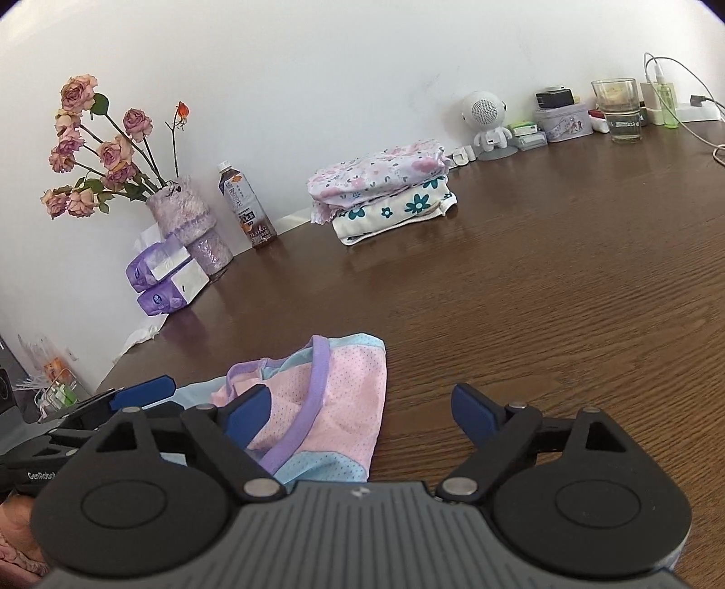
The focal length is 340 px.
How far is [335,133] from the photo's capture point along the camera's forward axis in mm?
634

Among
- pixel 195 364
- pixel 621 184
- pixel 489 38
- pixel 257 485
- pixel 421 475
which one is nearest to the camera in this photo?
pixel 257 485

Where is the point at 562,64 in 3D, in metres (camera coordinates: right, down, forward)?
(0.411, -0.498, 0.468)

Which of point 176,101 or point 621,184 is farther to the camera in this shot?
point 176,101

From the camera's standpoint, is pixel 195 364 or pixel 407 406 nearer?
pixel 407 406

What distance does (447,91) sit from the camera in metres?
0.557

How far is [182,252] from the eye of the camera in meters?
0.621

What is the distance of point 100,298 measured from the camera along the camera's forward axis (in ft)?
3.280

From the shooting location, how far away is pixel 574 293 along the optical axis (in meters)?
0.206

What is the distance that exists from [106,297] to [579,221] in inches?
53.81

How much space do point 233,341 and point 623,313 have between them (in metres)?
0.391

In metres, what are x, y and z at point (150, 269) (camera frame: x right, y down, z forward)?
(-0.406, -0.071, 0.556)

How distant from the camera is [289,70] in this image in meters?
0.561

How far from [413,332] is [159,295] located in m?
0.574

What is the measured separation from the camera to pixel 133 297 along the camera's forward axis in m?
0.967

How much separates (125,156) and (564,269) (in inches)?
29.64

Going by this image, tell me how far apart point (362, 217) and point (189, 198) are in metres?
0.463

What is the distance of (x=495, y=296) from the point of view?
0.245m

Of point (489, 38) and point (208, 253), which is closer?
point (489, 38)

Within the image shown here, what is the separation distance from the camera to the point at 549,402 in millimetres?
154

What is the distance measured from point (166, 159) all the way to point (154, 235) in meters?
0.254

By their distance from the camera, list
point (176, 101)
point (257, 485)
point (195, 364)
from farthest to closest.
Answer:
point (176, 101)
point (195, 364)
point (257, 485)

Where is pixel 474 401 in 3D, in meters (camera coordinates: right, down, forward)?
(0.039, 0.033, 0.110)
